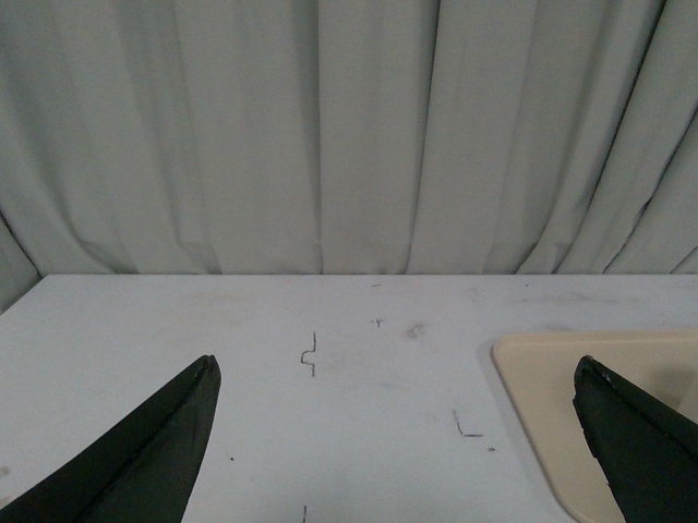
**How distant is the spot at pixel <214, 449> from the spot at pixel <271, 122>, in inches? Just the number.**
13.4

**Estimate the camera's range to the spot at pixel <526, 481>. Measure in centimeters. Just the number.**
35.3

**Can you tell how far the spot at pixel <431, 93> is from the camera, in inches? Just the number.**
18.5

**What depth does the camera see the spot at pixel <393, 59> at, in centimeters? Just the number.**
45.0

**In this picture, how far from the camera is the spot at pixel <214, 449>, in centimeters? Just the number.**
37.7

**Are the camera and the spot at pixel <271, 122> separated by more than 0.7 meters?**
nope

